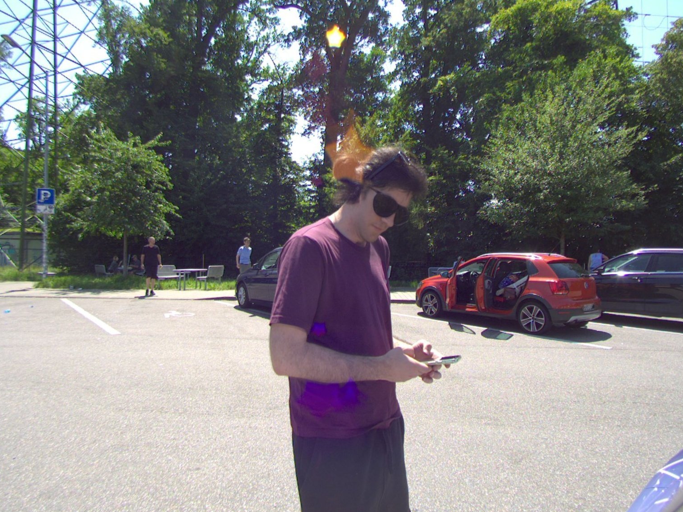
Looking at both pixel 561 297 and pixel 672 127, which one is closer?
pixel 561 297

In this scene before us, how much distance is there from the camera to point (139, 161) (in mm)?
17409

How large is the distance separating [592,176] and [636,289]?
820 centimetres

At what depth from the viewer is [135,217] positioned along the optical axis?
17.6 m

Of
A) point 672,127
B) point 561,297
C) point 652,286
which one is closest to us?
point 561,297

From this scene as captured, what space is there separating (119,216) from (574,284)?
16036 mm

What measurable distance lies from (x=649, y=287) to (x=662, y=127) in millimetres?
17632

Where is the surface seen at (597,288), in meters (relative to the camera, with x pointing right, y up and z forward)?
(4.76, -0.58, 8.65)

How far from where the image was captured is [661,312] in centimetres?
949

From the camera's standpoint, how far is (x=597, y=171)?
710 inches

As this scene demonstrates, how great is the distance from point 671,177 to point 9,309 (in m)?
25.3

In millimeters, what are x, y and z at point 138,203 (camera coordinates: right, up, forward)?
(-8439, 2077, 17995)

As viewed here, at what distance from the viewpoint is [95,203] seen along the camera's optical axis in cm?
1730

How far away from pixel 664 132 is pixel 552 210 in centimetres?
927

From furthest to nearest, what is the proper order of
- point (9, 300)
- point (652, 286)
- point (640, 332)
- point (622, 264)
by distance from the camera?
point (9, 300) → point (622, 264) → point (652, 286) → point (640, 332)

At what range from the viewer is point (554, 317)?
832 cm

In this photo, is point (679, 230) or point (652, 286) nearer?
point (652, 286)

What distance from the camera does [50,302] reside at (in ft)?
39.5

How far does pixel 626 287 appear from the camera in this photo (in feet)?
32.5

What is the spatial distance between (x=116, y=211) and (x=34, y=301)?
5.67m

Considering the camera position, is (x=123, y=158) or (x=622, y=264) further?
(x=123, y=158)

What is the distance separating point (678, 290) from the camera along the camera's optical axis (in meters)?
9.29

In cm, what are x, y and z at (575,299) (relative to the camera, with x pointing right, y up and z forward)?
(414, -73, 824)
